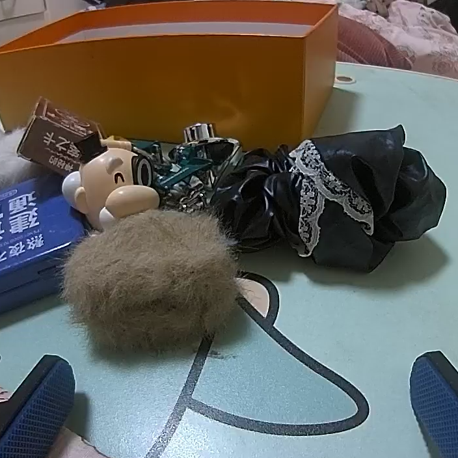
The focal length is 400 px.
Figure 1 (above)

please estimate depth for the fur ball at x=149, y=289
Close to 11 centimetres.
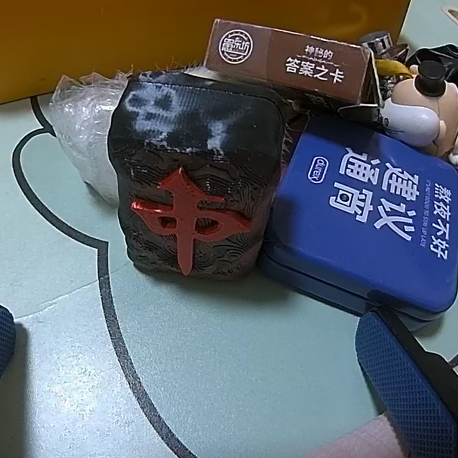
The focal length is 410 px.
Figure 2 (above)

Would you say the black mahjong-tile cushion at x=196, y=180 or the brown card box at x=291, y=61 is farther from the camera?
the brown card box
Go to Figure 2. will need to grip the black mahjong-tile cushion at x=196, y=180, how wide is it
I'd say 4 centimetres.
